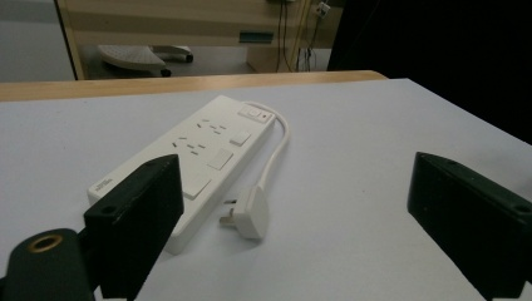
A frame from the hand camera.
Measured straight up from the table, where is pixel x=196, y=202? It's 2.6 centimetres up.
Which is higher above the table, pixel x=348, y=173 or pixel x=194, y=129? It's pixel x=194, y=129.
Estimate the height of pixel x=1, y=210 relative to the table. Its height is 0.0 centimetres.
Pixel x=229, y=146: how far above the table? Its height is 2.4 centimetres.
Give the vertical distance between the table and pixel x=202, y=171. It's 2.5 centimetres up.
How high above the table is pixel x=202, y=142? Its height is 2.5 centimetres.
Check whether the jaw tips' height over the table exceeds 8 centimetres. yes
